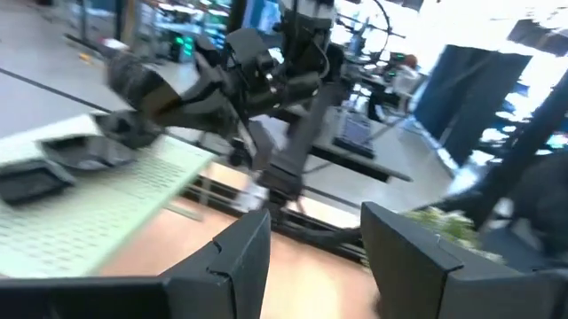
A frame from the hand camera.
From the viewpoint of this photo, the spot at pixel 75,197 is 332 mm away.
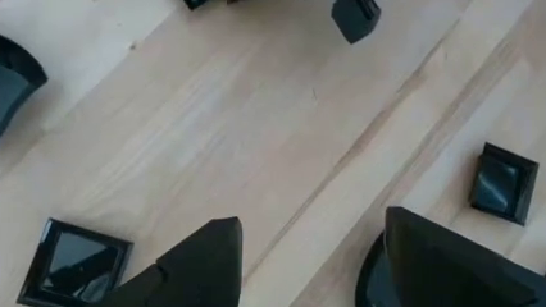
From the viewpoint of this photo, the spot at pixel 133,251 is 318 mm away.
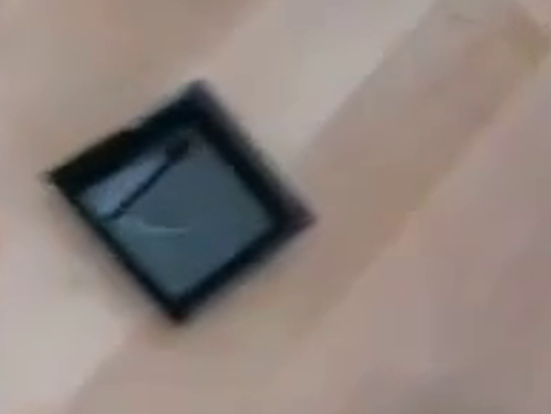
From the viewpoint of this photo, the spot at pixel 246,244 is 336 mm away.
